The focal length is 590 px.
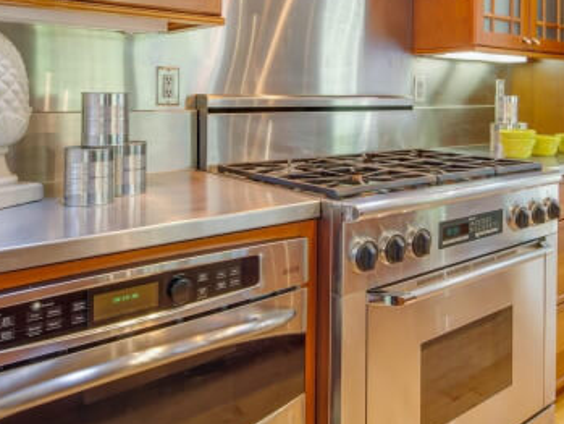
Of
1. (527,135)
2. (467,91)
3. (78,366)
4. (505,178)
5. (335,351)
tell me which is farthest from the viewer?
(467,91)

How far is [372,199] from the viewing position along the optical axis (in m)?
1.32

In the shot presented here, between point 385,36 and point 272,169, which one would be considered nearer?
point 272,169

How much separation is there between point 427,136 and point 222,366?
5.42 feet

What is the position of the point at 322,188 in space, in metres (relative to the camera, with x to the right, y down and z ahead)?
(0.10, -0.06, 1.37)

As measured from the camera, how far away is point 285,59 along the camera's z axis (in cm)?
204

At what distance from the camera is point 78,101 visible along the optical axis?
1.65 meters

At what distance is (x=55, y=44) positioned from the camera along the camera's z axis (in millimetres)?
1597

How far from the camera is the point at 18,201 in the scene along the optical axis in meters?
1.34

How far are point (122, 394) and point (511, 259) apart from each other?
1.10 meters

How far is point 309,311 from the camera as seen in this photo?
4.37ft

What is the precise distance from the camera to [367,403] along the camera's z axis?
137 cm

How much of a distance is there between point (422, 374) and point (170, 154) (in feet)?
3.16

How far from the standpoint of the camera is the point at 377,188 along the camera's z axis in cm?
138

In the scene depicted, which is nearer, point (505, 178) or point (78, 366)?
point (78, 366)

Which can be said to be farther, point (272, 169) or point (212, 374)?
point (272, 169)

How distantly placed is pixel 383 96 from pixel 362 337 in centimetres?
126

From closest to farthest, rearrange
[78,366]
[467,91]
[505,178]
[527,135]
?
[78,366], [505,178], [527,135], [467,91]

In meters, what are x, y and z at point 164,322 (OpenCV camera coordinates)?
(-0.21, 0.20, 1.12)

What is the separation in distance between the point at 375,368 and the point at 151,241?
24.4 inches

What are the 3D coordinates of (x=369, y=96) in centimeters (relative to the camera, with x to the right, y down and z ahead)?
(35, -46, 227)

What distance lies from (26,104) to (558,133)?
2.29 m

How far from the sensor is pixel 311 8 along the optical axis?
6.83ft
